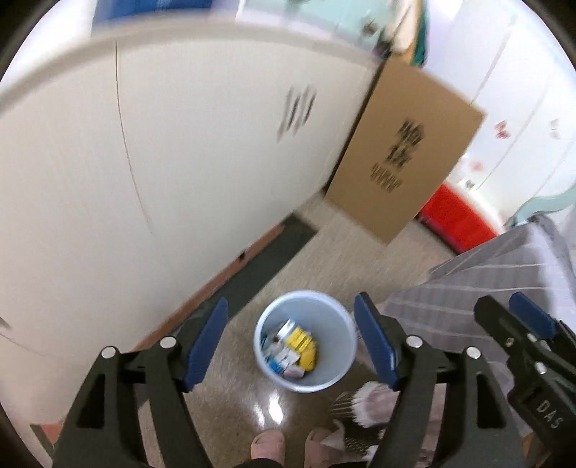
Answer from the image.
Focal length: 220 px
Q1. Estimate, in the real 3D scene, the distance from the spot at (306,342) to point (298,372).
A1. 10.0 cm

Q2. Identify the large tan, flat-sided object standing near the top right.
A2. It is a brown cardboard box.

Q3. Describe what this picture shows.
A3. A gripper's two dark fingers reach over a floor where a round white container holds small blue, yellow and white items, with white cabinets on the left, a cardboard box behind and grey fabric on the right.

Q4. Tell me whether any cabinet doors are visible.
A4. Yes, white ones on the left.

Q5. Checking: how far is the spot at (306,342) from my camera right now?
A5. 61.0 cm

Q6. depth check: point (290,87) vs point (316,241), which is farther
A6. point (316,241)

